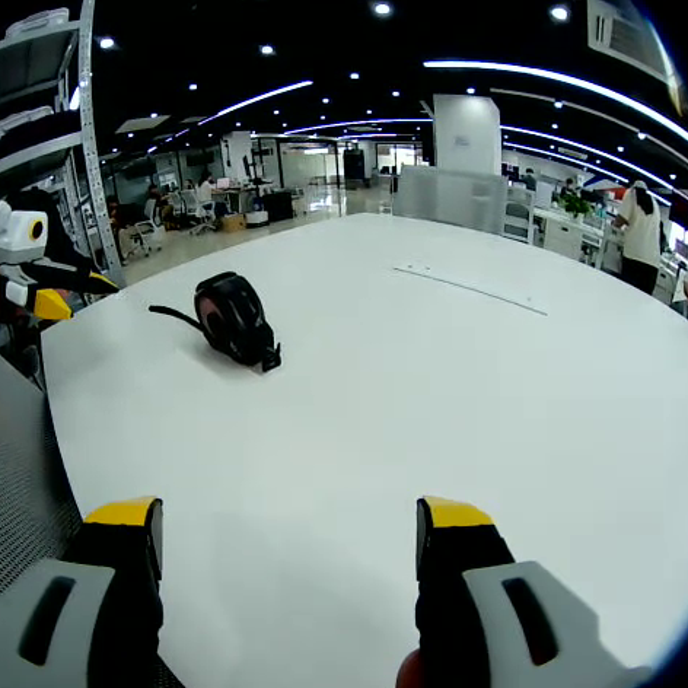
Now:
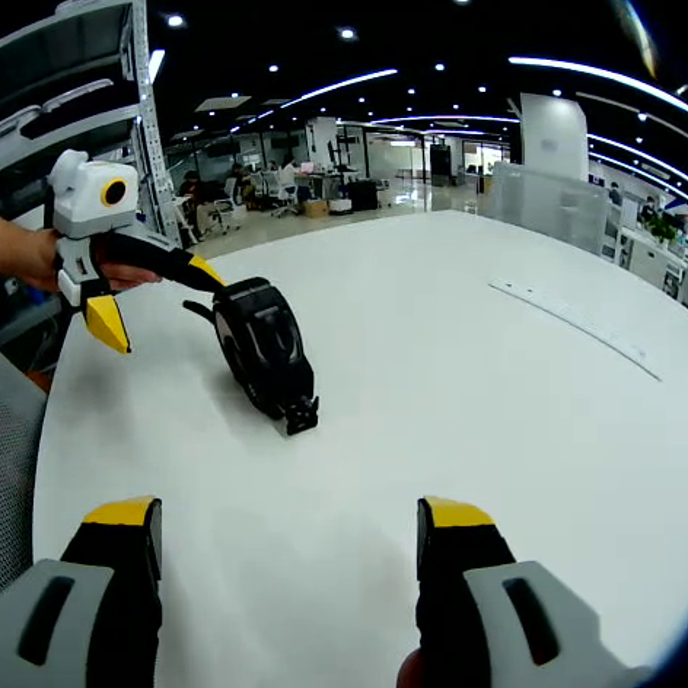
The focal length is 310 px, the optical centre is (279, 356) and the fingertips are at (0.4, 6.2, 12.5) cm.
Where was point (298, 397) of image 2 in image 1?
[264, 348]
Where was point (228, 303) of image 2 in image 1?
[211, 289]
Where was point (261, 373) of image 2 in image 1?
[240, 334]
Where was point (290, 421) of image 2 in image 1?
[264, 362]
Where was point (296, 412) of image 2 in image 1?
[266, 356]
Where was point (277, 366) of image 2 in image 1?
[249, 328]
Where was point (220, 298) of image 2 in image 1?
[205, 286]
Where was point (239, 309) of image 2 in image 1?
[221, 292]
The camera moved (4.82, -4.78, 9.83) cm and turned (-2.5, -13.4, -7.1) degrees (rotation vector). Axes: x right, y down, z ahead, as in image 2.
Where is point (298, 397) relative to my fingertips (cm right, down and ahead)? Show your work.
In image 1: (264, 348)
Lens distortion: small
With the camera's turn undone = (264, 348) rotated by (2.5, 13.4, 7.1) degrees = (339, 337)
Parallax in y = 337 − 397 = -60 px
Pixels from centre = 337 − 356 = -19 px
Depth = (focal length × move down − pixels from centre × move ahead) ÷ parallax = (310 × (-4.78) − (-19) × 9.83) ÷ (-60) = (-1481.8 − (-186.77)) ÷ (-60) = -1295.03 ÷ (-60) = 21.6 cm
Right of the camera = (x − centre x) × depth ÷ focal length = (298 − 279) × 21.6 ÷ 310 = 1.3 cm
Down from the camera = (y − centre y) × depth ÷ focal length = (397 − 356) × 21.6 ÷ 310 = 2.9 cm
Offset = (right, down, depth) − fingertips = (1.3, 2.9, 21.6) − (0.4, 6.2, 12.5) = (0.9, -3.3, 9.1) cm
If I closed now, would that point be between the fingertips? no
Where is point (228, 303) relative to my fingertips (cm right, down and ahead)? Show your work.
In image 1: (211, 289)
Lens distortion: small
With the camera's turn undone = (211, 289) rotated by (2.5, 13.4, 7.1) degrees = (294, 273)
Parallax in x = 294 − 228 = 66 px
Pixels from centre = 294 − 279 = 15 px
Depth = (focal length × move right − pixels from centre × move ahead) ÷ parallax = (310 × 4.82 − 15 × 9.83) ÷ 66 = (1494.2 − 147.45) ÷ 66 = 1346.75 ÷ 66 = 20.4 cm
Right of the camera = (x − centre x) × depth ÷ focal length = (228 − 279) × 20.4 ÷ 310 = -3.4 cm
Down from the camera = (y − centre y) × depth ÷ focal length = (303 − 356) × 20.4 ÷ 310 = -3.5 cm
Offset = (right, down, depth) − fingertips = (-3.4, -3.5, 20.4) − (0.4, 6.2, 12.5) = (-3.8, -9.7, 7.9) cm
If I closed now, would that point be between the fingertips? no
